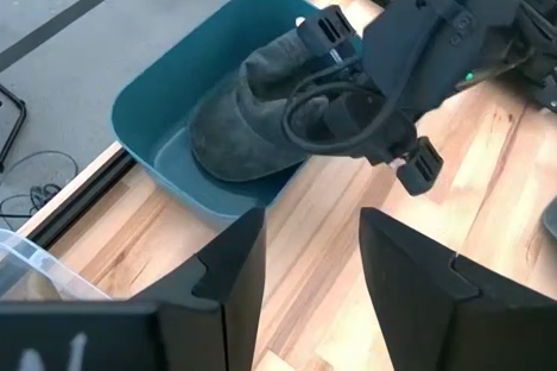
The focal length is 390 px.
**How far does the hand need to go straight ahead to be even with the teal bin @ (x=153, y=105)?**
approximately 32.1 cm

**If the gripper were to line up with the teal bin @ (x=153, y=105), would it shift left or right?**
left

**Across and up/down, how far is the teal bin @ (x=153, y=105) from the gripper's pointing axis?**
15.0 cm left and 3.1 cm down

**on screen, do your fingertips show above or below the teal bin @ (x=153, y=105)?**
below

